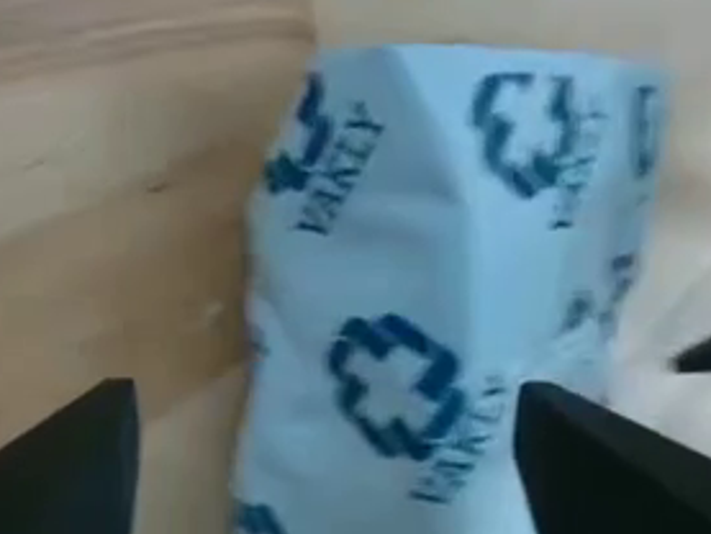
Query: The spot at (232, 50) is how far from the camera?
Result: The depth is 159 millimetres.
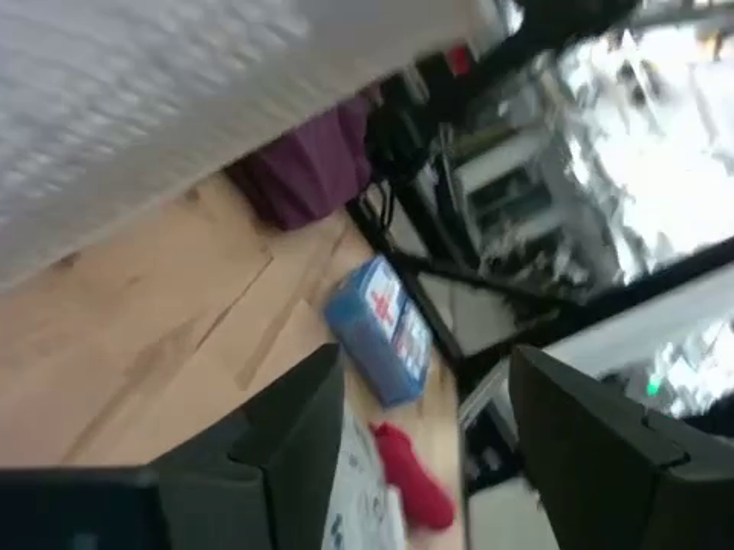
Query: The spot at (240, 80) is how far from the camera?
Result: The depth is 86 millimetres.
